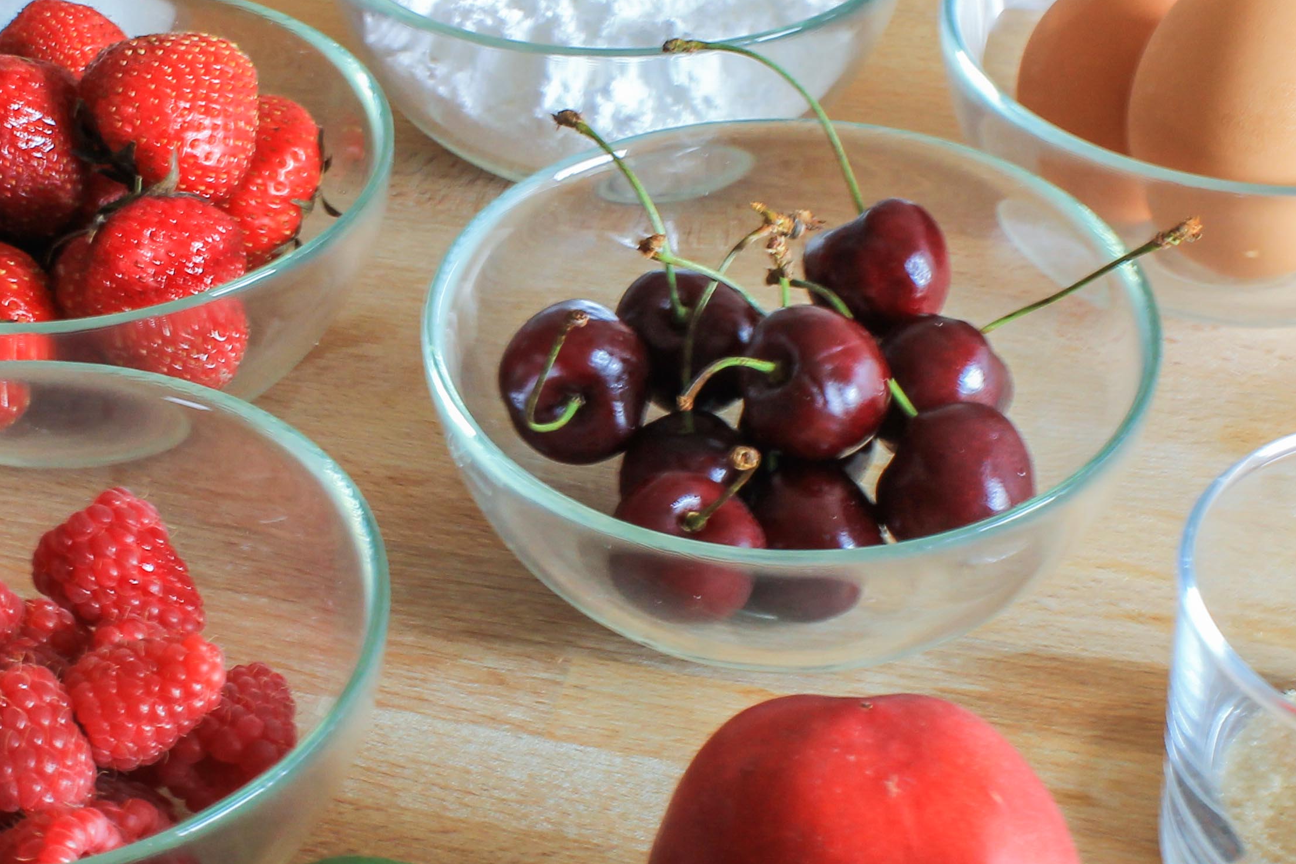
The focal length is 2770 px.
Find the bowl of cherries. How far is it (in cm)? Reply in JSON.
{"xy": [792, 383], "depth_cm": 41.1}
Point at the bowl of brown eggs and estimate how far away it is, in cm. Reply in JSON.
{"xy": [1271, 60], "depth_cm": 45.4}
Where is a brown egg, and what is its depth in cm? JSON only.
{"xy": [1266, 110], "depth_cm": 45.3}
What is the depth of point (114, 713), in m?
0.380
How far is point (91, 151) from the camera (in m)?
0.464
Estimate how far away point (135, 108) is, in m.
0.453
